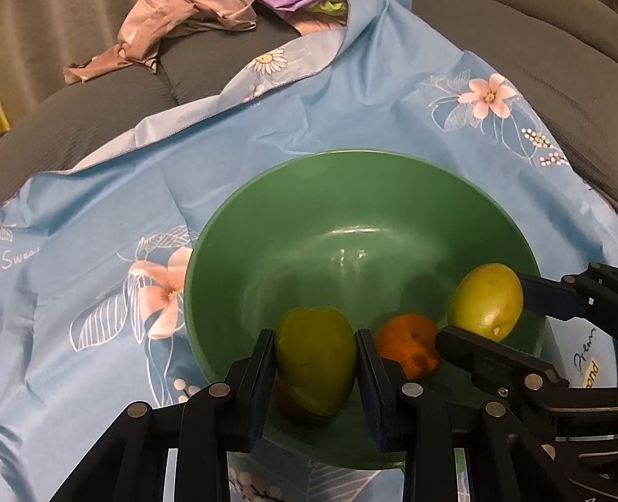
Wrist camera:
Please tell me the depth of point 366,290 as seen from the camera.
approx. 8.5 inches
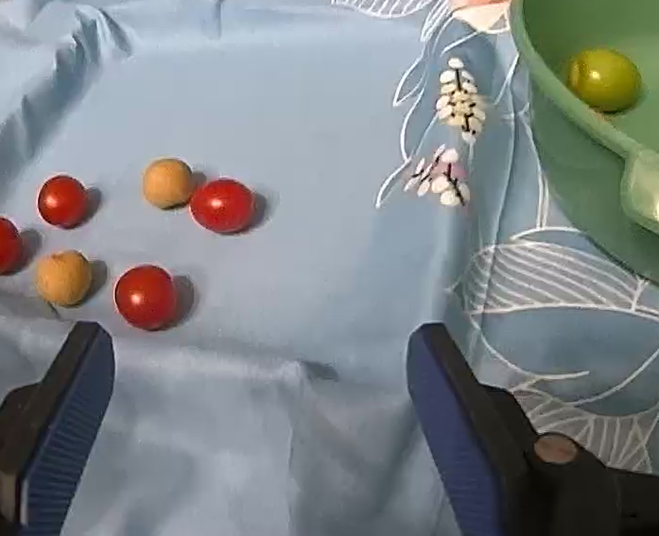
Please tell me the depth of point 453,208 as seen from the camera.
approx. 8.5 inches
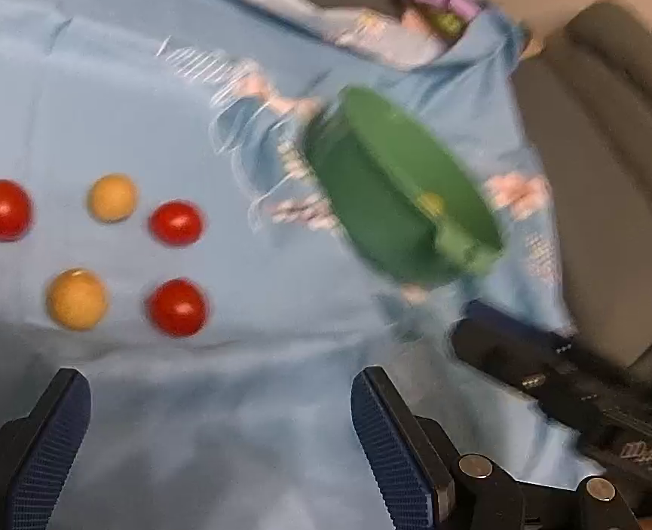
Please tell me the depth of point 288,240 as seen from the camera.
approx. 12.1 inches
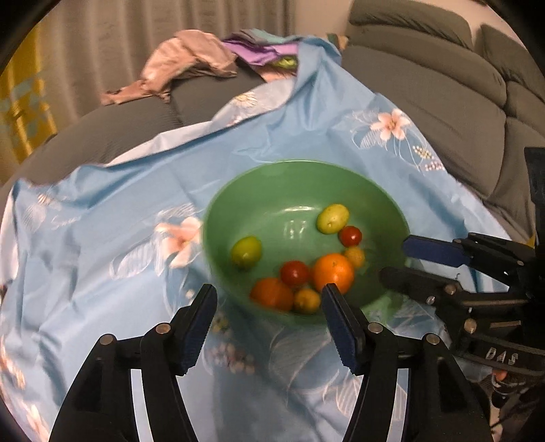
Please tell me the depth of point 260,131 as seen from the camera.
approx. 16.7 inches
